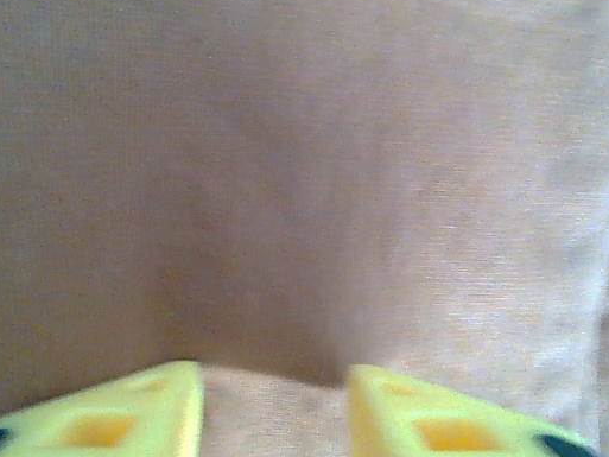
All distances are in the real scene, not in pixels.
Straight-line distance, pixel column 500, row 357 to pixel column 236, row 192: 4 inches.
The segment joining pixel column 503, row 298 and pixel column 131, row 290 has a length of 4 inches.
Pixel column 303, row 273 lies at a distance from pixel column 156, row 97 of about 2 inches.
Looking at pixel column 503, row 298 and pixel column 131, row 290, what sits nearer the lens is pixel column 131, row 290.
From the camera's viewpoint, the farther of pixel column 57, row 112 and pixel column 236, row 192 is pixel column 236, row 192.
